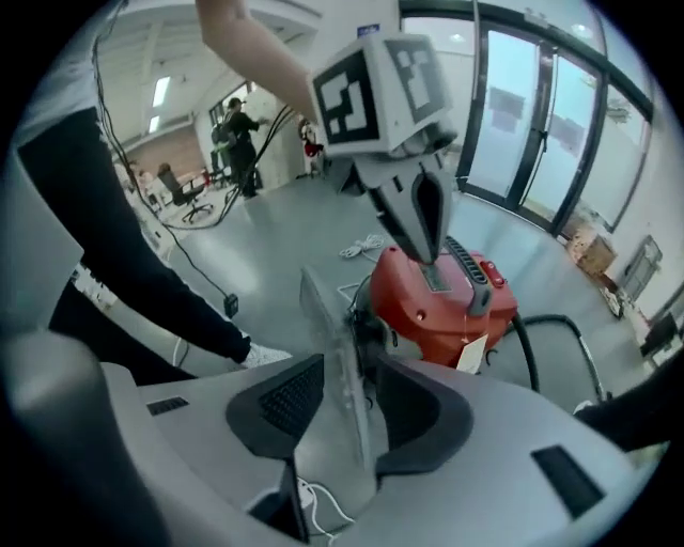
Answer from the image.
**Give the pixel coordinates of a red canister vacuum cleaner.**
column 448, row 299

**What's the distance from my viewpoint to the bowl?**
This photo doesn't show any bowl.

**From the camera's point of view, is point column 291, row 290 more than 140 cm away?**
no

